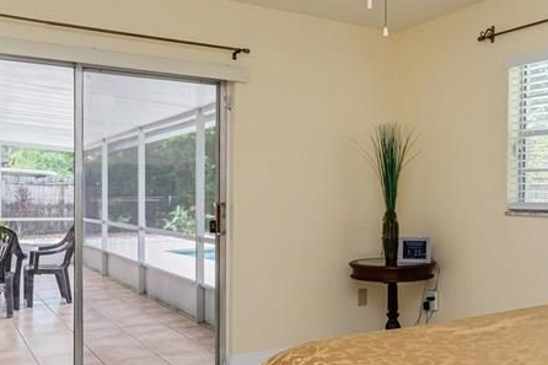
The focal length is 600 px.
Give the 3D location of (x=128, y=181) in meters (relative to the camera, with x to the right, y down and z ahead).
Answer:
(-0.85, 0.00, 3.74)

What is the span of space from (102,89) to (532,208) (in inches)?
103

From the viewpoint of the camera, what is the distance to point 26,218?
351cm

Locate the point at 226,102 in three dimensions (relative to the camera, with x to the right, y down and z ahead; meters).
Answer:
(-0.28, -0.51, 3.97)

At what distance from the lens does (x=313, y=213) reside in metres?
4.17

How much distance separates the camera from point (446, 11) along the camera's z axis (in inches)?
155

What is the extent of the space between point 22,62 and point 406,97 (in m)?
2.49

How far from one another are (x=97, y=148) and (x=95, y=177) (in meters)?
0.17

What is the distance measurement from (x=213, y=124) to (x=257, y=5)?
0.83 m

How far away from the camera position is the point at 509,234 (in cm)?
345

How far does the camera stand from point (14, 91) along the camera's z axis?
3510 mm

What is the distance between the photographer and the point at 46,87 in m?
3.58

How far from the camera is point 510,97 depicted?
11.5 feet

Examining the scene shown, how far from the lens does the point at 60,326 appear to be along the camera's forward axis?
3.60 meters

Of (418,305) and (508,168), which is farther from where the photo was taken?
(418,305)

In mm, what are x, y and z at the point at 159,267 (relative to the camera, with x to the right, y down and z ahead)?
(-715, 552, 3922)

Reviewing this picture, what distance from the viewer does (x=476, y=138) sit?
372 centimetres

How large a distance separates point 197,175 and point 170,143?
271mm

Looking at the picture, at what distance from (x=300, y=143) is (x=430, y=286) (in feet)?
4.46
